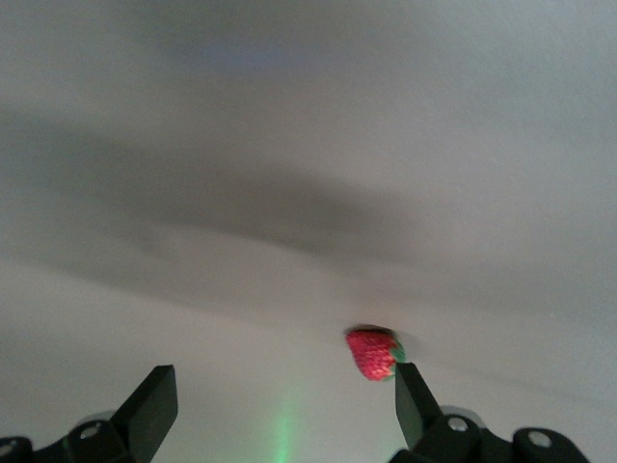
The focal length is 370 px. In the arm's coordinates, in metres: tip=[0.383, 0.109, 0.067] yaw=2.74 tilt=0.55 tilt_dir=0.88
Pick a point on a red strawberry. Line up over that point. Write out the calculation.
Red strawberry: pixel (376, 347)
Spot straight below the gripper: (311, 262)
Offset right in the picture ≈ 0.044 m
Offset up in the picture ≈ -0.060 m
Picture right, in the arm's axes = (cos(yaw), sin(yaw)) = (cos(2.74), sin(2.74)) = (-0.920, 0.391)
Picture up, in the arm's axes = (-sin(yaw), cos(yaw)) = (-0.391, -0.920)
Move = offset right × picture right + offset up × picture up = 0.044 × (-0.920, 0.391) + (-0.060) × (-0.391, -0.920) = (-0.017, 0.072) m
New position = tip + move = (0.383, 0.109) + (-0.017, 0.072) = (0.366, 0.181) m
Distance to move = √((-0.017)² + 0.072²) = 0.074 m
Already lined up (within 0.02 m)? 0.074 ≥ 0.02, so no
